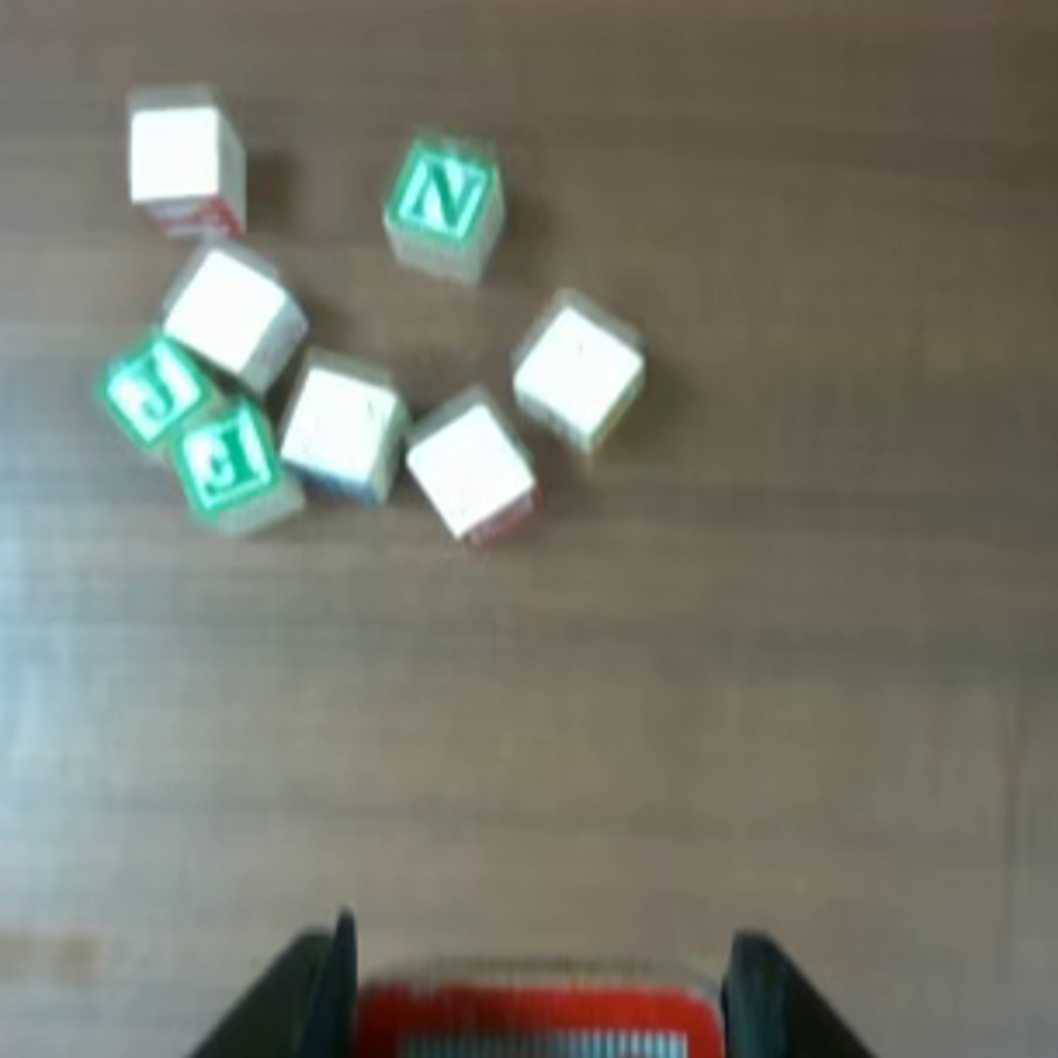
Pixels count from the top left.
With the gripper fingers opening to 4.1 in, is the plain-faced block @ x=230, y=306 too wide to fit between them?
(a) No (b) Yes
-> a
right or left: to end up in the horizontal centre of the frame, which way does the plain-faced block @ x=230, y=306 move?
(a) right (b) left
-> a
